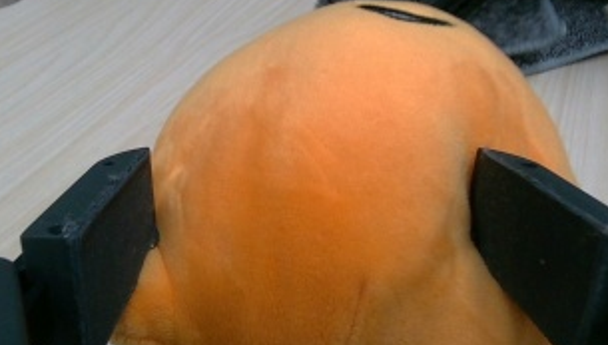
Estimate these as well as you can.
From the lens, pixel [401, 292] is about 8.2 cm away.
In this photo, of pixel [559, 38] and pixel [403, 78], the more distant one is pixel [559, 38].
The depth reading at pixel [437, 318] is 8.4 cm.
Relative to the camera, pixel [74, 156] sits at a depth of 22.9 cm.
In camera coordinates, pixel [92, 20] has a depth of 33.7 cm.
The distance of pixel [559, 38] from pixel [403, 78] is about 23.4 cm.
